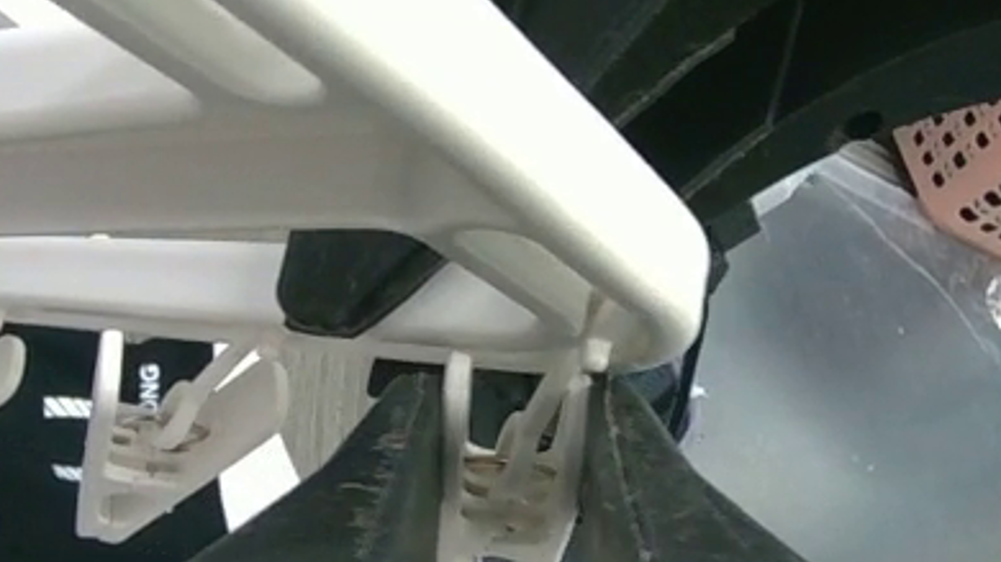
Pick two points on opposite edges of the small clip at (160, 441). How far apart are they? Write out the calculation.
Physical span ≈ 2.7 cm
Endpoints: (89, 432), (249, 453)
Apparent span = √((249 − 89)² + (453 − 432)²) = 161 px
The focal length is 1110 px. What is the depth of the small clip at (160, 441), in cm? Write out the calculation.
Depth = focal length × physical span / apparent span = 1110 × 2.7 / 161 = 18.6 cm
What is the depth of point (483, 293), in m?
0.144
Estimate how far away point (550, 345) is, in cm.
13.6
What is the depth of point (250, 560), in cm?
8.3
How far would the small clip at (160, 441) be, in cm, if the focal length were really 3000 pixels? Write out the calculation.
Depth = focal length × physical span / apparent span = 3000 × 2.7 / 161 = 50.3 cm
